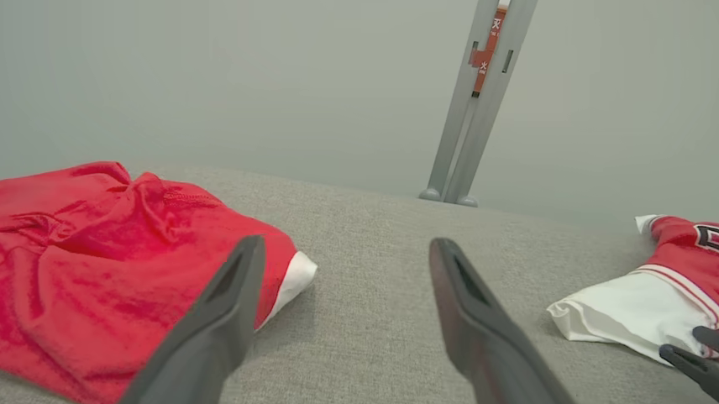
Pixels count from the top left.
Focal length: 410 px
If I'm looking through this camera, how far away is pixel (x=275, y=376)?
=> approx. 0.216 meters
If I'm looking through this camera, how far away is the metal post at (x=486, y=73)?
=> approx. 0.683 meters
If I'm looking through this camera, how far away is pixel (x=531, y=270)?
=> approx. 0.347 meters
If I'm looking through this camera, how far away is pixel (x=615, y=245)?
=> approx. 0.431 meters
